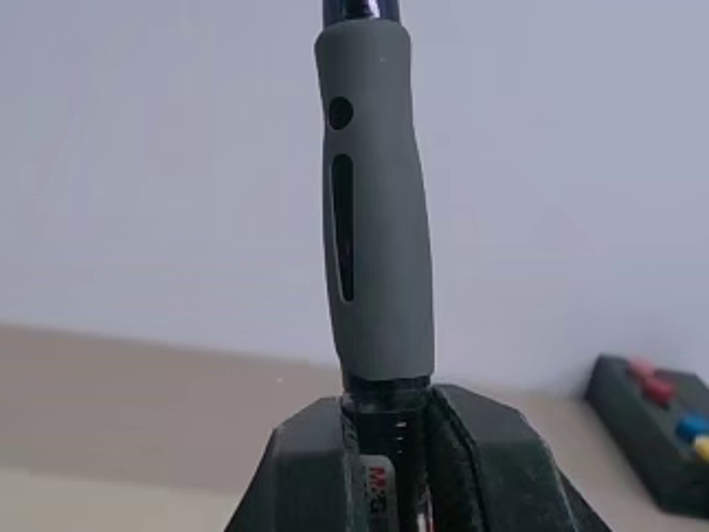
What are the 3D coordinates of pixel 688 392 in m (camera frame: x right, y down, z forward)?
(0.252, 0.097, 0.662)

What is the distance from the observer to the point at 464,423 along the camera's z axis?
0.087 meters

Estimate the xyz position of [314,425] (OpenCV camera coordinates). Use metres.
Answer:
(-0.004, 0.017, 0.093)

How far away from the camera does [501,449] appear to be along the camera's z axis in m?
0.080

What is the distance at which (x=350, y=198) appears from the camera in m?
0.100

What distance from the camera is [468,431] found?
0.278ft

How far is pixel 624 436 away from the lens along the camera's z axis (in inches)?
24.63

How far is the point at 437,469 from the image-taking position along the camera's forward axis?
88mm

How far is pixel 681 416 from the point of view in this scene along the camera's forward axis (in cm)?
61.7

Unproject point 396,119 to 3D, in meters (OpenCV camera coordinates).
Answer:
(0.005, -0.016, 0.101)

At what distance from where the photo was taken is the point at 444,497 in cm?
8.2

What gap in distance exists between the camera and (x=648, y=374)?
2.177ft
